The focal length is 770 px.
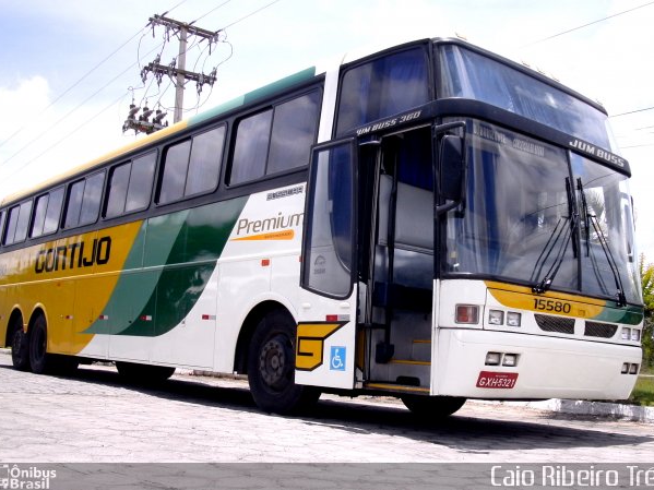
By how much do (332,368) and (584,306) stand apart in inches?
98.7

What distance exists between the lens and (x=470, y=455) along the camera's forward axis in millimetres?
6298

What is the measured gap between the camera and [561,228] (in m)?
7.44

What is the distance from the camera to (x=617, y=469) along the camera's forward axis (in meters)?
5.82

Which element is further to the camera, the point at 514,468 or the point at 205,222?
the point at 205,222

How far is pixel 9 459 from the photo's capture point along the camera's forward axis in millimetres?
5045

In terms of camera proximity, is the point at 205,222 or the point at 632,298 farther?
the point at 205,222

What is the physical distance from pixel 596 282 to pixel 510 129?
1761 millimetres

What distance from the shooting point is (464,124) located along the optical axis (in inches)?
271

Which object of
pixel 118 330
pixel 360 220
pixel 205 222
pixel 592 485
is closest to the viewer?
pixel 592 485

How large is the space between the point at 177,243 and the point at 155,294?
0.96m

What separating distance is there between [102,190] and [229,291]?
5118 millimetres

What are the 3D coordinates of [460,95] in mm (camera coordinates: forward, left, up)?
(7145, -1229, 1380)

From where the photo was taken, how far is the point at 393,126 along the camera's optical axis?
297 inches

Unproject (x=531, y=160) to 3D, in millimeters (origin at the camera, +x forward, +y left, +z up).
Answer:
(7431, -1959, 807)

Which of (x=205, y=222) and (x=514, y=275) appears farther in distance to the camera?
(x=205, y=222)

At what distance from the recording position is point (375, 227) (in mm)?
7828

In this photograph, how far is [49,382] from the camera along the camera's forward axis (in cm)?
1284

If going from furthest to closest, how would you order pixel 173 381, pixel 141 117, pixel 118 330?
pixel 141 117 > pixel 173 381 > pixel 118 330

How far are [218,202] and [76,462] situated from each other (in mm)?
5343

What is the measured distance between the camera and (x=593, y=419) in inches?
431

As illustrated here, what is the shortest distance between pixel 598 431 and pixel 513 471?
397 centimetres

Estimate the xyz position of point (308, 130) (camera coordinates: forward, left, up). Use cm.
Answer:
(875, 21, 130)
